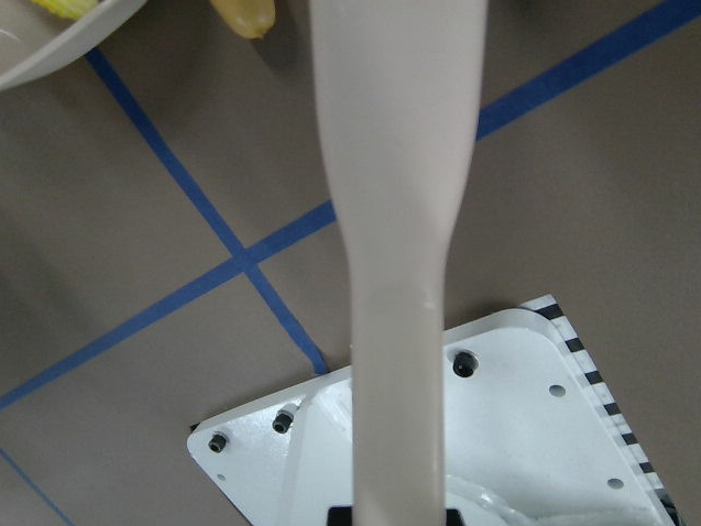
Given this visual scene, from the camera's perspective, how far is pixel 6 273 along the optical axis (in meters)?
0.348

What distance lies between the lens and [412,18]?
4.85 inches

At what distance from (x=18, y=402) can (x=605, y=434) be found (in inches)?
17.44

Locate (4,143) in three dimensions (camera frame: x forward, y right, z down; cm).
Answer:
(29.0, -19.8, -6.8)

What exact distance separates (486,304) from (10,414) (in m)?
0.430

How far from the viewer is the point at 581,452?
0.239 meters

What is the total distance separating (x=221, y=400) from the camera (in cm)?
33.3

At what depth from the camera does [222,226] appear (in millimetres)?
265

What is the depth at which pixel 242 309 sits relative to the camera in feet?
0.946

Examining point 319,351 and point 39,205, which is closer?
point 319,351

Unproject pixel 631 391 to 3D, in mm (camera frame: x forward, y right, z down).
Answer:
(230, 127, 58)

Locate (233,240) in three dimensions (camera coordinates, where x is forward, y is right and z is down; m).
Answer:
(0.267, -0.061, -0.012)

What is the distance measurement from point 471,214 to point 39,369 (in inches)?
13.97

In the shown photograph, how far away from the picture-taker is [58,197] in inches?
11.66

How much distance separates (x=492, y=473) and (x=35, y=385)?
1.160 feet

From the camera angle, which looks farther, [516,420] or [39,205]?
[39,205]

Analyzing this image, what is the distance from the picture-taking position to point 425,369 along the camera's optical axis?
12.3cm

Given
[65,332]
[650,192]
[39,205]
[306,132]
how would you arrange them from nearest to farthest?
[650,192] < [306,132] < [39,205] < [65,332]

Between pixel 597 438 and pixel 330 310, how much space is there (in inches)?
5.49

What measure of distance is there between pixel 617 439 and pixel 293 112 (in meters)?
0.211

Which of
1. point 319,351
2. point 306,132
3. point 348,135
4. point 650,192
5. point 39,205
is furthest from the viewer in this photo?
point 39,205

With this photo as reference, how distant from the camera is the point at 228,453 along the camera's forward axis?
1.098ft

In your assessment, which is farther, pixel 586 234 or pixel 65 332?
pixel 65 332
